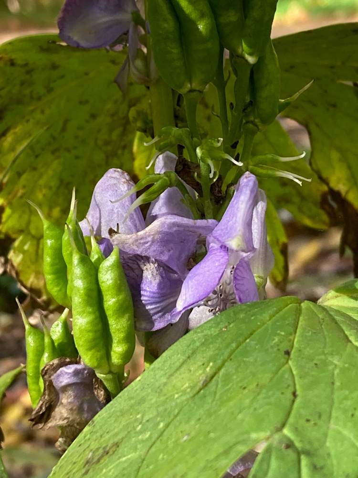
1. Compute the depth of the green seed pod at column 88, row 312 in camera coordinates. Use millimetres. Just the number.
125
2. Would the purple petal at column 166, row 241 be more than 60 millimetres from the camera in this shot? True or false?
true
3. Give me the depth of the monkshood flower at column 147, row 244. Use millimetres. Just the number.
129
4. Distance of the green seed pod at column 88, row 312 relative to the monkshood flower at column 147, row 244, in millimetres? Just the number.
12
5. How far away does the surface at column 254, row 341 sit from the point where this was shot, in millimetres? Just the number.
115
